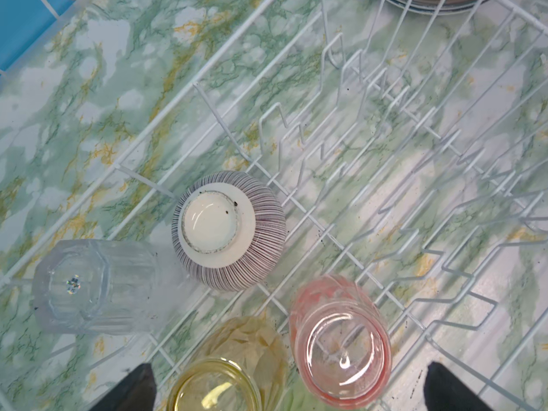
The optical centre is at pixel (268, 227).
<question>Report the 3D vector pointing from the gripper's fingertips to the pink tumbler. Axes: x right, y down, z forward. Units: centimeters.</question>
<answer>(3.5, 3.1, 9.6)</answer>
